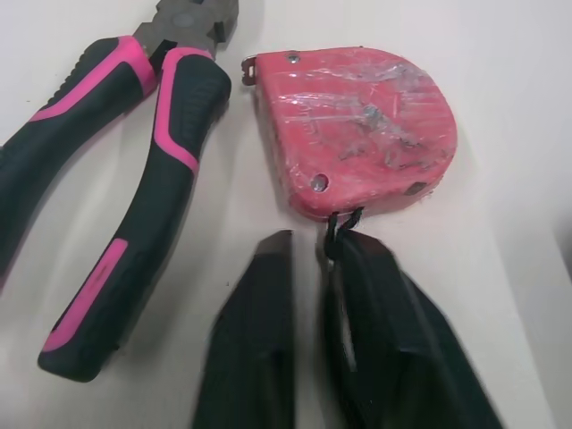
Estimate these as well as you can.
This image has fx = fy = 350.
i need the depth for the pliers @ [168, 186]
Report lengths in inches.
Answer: 3.6 in
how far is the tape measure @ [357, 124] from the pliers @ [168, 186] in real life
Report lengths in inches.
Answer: 2.2 in
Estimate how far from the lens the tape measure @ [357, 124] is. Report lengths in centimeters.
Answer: 10.2 cm
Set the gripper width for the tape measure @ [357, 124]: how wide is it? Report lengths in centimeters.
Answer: 5.6 cm
